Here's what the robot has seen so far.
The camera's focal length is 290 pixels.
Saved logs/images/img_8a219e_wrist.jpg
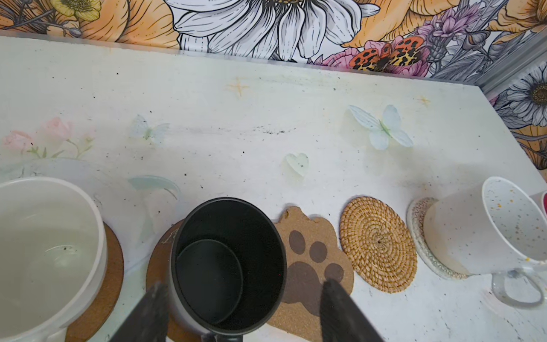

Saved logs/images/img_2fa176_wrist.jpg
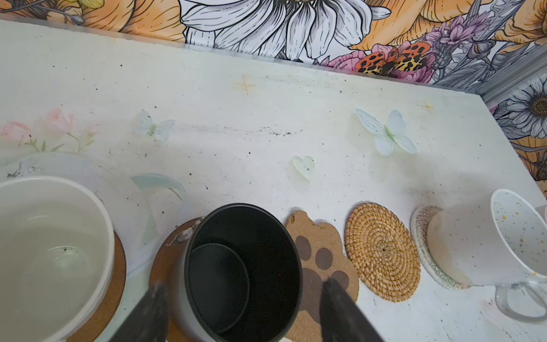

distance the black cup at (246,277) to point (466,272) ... 26 cm.
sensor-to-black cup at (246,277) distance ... 28 cm.
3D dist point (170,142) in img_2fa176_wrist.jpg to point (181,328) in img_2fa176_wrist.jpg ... 17 cm.
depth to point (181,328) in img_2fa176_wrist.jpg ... 24 cm.
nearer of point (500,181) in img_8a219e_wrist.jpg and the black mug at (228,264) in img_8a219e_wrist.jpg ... The black mug at (228,264) in img_8a219e_wrist.jpg.
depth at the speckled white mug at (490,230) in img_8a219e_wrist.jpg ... 33 cm.
